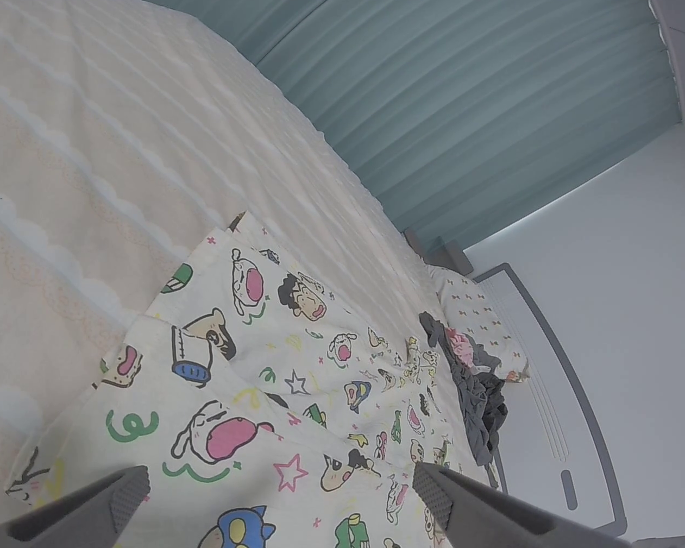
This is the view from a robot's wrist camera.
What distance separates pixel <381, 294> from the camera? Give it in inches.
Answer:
23.3 in.
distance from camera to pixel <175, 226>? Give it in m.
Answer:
0.205 m or so.
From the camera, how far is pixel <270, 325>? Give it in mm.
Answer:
Looks like 230 mm.
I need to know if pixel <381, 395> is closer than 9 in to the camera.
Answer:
nope
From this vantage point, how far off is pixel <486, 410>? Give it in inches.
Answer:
Looks like 32.3 in.
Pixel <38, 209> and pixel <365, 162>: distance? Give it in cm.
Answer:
It's about 164.3 cm.
